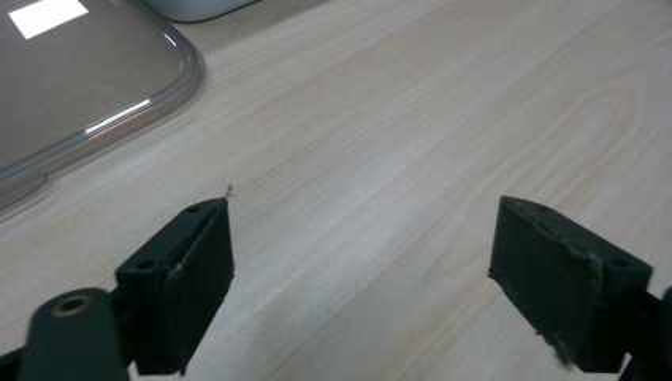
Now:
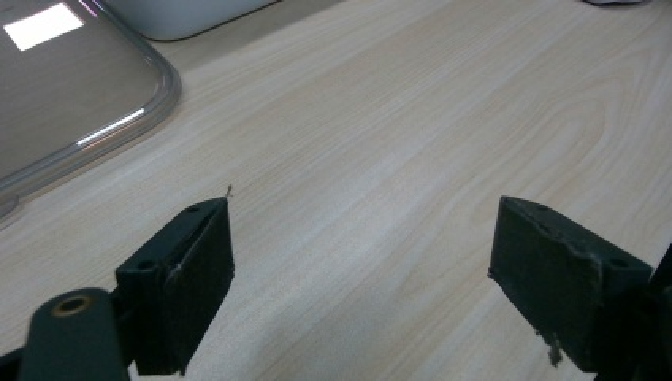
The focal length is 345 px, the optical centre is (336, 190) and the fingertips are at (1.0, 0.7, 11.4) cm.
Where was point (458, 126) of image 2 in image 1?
[484, 112]
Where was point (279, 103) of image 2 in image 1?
[304, 87]
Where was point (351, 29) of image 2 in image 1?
[373, 14]
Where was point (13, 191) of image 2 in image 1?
[42, 168]
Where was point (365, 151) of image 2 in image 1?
[391, 135]
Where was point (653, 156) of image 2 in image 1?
out of view
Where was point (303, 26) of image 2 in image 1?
[325, 9]
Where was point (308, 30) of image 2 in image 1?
[330, 14]
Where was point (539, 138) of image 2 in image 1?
[568, 126]
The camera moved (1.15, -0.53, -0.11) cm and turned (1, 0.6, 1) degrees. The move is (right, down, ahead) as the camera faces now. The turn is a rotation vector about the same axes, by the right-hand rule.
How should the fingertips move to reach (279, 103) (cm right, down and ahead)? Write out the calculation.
Match in image 1: (304, 87)
Lens distortion: small
With the camera's turn undone = (304, 87) rotated by (-1, -0.6, -1) degrees = (299, 94)
Parallax in x = 299 - 279 = 20 px
Pixels from centre = 299 - 336 = -37 px
Depth = (focal length * move right - pixels from centre * move ahead) / parallax = (345 * 1.15 - (-37) * (-0.11)) / 20 = (396.75 - 4.07) / 20 = 392.68 / 20 = 19.6 cm
Right of the camera = (x - centre x) * depth / focal length = (279 - 336) * 19.6 / 345 = -3.2 cm
Down from the camera = (y - centre y) * depth / focal length = (103 - 190) * 19.6 / 345 = -4.9 cm
From the fingertips = (right, down, depth) - fingertips = (-3.2, -4.9, 19.6) - (1.0, 0.7, 11.4) = (-4.2, -5.6, 8.2) cm
Between the fingers? no
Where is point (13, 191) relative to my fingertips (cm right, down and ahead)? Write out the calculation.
Match in image 1: (42, 168)
Lens distortion: small
With the camera's turn undone = (42, 168) rotated by (-1, -0.6, -1) degrees = (36, 179)
Parallax in x = 36 - 13 = 23 px
Pixels from centre = 36 - 336 = -300 px
Depth = (focal length * move right - pixels from centre * move ahead) / parallax = (345 * 1.15 - (-300) * (-0.11)) / 23 = (396.75 - 33) / 23 = 363.75 / 23 = 15.8 cm
Right of the camera = (x - centre x) * depth / focal length = (13 - 336) * 15.8 / 345 = -14.8 cm
Down from the camera = (y - centre y) * depth / focal length = (191 - 190) * 15.8 / 345 = 0.0 cm
From the fingertips = (right, down, depth) - fingertips = (-14.8, 0.0, 15.8) - (1.0, 0.7, 11.4) = (-15.8, -0.7, 4.4) cm
Between the fingers? no
